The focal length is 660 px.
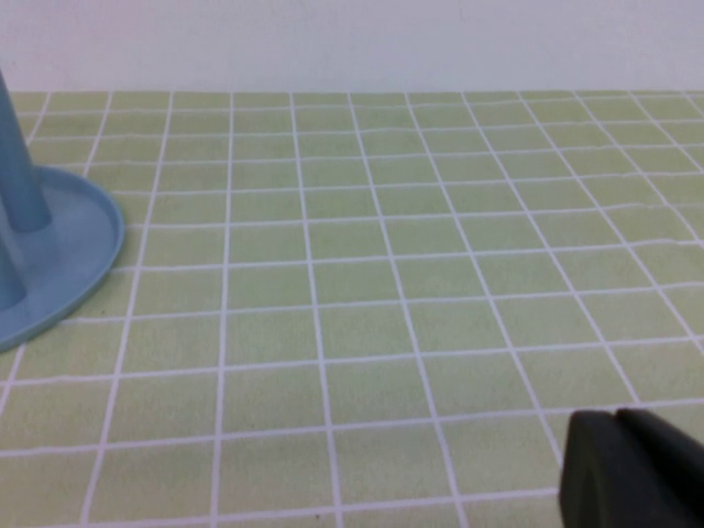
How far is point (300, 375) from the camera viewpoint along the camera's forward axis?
12.78 inches

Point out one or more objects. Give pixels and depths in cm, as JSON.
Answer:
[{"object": "cup stand", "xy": [56, 252], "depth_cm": 38.7}]

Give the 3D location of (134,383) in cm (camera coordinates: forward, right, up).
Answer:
(31.7, -9.9, -5.3)

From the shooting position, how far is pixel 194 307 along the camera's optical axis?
0.359 m

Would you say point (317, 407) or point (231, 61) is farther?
point (231, 61)

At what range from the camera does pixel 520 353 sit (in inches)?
13.46

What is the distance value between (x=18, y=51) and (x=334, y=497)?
455 millimetres

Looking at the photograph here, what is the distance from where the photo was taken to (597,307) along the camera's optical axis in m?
0.372

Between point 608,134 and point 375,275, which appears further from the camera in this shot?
point 608,134

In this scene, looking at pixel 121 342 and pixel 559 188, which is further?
pixel 559 188

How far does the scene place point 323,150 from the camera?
0.499m

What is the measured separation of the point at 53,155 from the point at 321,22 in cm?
23.2

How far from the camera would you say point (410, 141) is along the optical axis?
51.3 cm

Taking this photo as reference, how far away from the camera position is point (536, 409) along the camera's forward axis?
314mm

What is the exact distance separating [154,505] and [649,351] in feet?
0.829

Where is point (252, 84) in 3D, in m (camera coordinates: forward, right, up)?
(0.567, -0.077, 0.161)

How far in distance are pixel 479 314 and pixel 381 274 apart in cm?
6.1

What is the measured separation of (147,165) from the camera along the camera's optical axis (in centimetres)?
47.2
